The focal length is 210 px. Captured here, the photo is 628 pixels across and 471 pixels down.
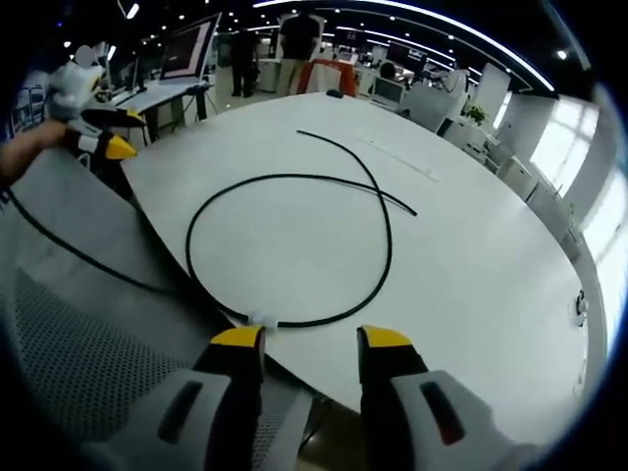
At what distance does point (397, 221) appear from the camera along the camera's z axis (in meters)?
0.36

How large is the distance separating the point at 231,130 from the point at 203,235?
1.262 ft

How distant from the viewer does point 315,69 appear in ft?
5.85

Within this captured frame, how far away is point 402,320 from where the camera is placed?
24.0 cm

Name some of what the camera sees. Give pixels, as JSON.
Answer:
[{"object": "small white cable gland", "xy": [260, 319]}]

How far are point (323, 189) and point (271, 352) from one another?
0.945 feet

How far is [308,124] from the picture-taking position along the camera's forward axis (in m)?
0.59

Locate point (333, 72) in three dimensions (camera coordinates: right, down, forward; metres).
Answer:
(0.206, -1.860, 1.765)

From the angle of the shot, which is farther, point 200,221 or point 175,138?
point 175,138

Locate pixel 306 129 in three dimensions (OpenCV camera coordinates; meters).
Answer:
(-0.024, -0.326, 0.557)

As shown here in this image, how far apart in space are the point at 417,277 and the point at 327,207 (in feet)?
0.61

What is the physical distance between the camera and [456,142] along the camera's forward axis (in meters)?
2.11

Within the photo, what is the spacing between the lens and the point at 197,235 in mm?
274

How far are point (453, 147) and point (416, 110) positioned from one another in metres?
0.61

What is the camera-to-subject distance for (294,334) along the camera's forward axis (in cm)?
21.4

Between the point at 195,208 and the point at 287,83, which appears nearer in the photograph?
the point at 195,208

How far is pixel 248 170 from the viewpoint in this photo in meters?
0.39

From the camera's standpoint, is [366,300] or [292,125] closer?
[366,300]
